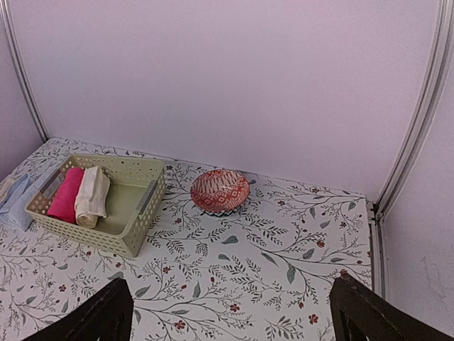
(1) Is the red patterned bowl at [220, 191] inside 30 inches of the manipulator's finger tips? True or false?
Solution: True.
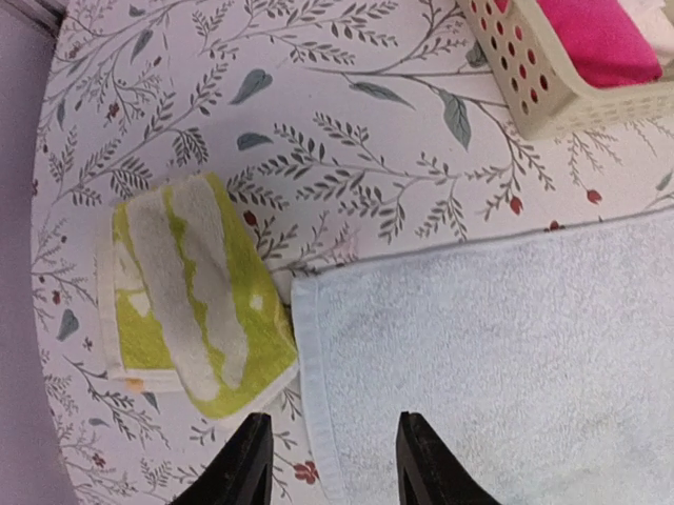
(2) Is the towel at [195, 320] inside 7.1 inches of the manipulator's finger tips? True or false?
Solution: True.
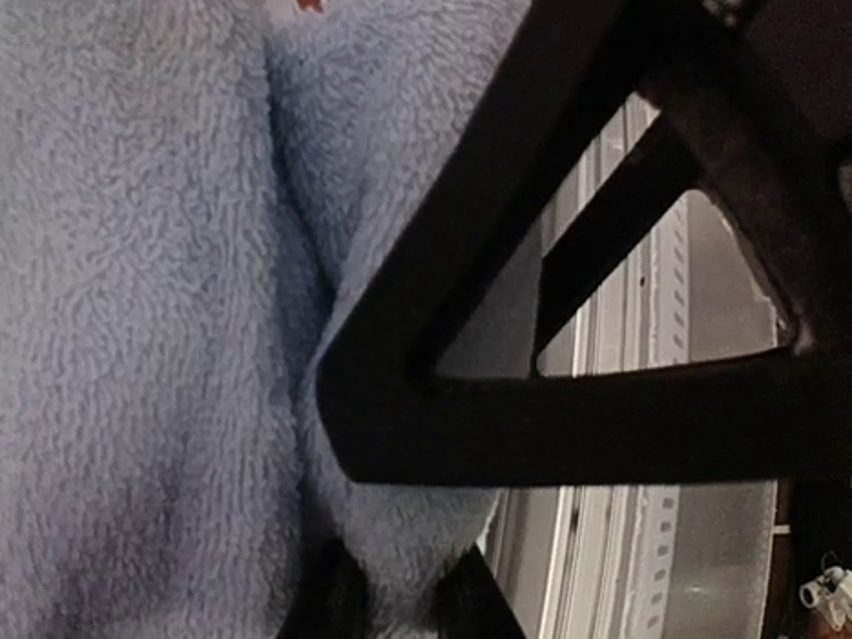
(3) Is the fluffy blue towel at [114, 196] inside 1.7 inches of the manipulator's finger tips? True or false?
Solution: False.
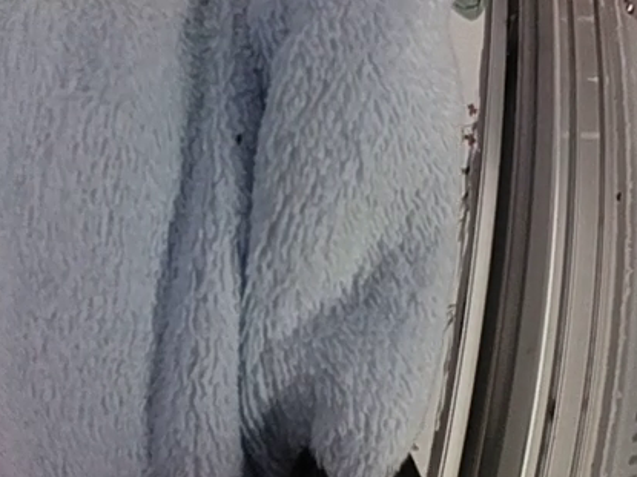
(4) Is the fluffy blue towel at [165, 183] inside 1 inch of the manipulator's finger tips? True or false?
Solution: False.
